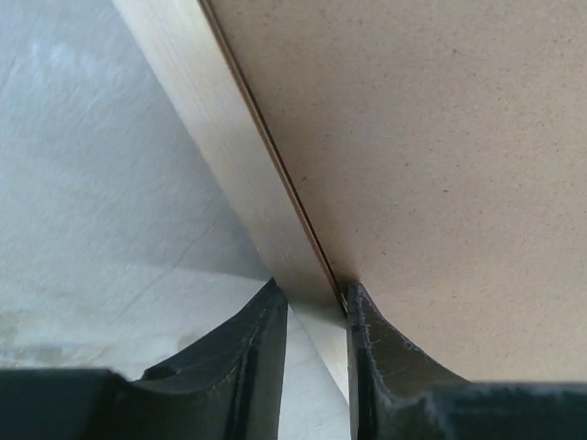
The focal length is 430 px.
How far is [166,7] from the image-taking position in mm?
97

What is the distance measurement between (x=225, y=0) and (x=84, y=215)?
0.076 metres

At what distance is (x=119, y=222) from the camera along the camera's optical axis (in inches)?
5.36

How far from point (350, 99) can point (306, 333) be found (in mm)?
100

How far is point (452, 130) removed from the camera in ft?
0.394

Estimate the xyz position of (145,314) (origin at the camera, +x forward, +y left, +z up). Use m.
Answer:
(0.160, 0.053, -0.034)

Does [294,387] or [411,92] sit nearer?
[411,92]

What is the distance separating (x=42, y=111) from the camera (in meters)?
0.115

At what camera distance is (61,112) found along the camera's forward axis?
115 millimetres

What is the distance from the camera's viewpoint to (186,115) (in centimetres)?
11.2

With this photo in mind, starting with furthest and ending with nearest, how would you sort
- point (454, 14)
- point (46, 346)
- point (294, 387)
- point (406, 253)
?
1. point (294, 387)
2. point (46, 346)
3. point (406, 253)
4. point (454, 14)

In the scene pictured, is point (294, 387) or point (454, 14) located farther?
point (294, 387)

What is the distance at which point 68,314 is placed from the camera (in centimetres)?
15.8

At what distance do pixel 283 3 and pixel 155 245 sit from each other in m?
0.084

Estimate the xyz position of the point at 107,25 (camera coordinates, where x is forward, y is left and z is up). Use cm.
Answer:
(10.4, 4.3, 4.6)

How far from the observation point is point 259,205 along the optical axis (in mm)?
127

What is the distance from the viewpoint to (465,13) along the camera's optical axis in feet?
0.334

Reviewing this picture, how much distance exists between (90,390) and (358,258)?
0.385ft

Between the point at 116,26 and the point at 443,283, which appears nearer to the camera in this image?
the point at 116,26

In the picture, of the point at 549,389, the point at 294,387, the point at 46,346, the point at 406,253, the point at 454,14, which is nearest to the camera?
the point at 549,389

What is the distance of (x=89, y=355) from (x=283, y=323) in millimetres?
89

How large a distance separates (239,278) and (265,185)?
4.5 cm

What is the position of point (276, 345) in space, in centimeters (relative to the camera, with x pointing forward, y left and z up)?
(11.3, 0.4, -3.3)
